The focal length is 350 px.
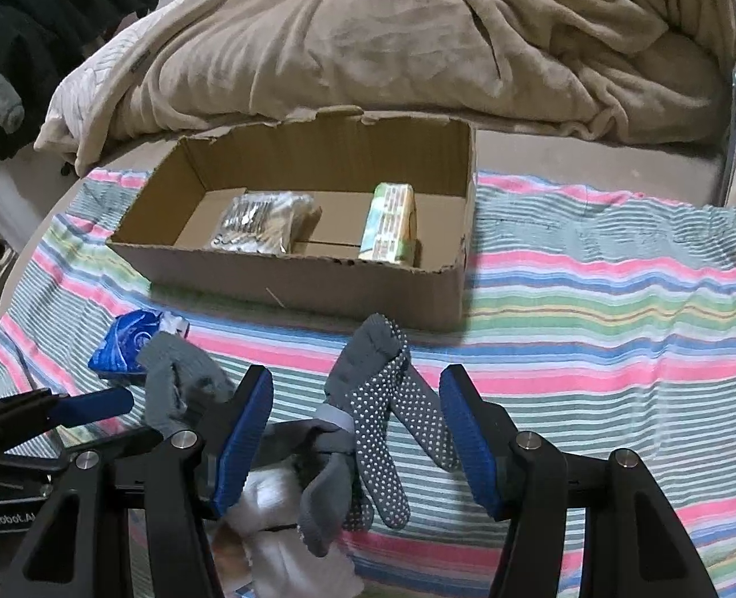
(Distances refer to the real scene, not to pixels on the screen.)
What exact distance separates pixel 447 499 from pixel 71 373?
1.045 feet

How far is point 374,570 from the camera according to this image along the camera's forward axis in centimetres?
14.2

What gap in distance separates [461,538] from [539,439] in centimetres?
10.1

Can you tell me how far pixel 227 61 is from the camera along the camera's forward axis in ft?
1.24

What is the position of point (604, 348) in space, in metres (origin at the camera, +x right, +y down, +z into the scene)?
(0.132, 0.030, 0.164)

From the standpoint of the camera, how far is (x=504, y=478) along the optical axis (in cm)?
6.9

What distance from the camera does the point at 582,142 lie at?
322mm

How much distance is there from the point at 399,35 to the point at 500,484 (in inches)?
16.16

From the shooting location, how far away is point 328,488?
0.398ft

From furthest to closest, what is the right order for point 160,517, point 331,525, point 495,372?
point 495,372 > point 331,525 > point 160,517

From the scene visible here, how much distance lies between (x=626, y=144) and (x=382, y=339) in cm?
40.0

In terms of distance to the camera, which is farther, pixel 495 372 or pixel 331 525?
pixel 495 372

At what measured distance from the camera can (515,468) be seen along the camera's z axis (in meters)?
0.07

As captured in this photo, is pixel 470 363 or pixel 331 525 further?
pixel 470 363

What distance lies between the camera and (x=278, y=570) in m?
0.11

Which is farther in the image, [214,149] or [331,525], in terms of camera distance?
[214,149]

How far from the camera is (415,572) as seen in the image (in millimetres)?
136

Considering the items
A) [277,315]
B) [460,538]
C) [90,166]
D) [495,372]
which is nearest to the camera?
[460,538]

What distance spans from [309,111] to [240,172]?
191 mm

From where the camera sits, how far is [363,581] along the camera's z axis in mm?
141

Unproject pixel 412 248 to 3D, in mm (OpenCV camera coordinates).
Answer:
(26, -29, 198)

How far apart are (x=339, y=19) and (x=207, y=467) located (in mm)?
447

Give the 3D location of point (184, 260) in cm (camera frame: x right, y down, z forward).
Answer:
(-11.4, -2.3, 19.6)
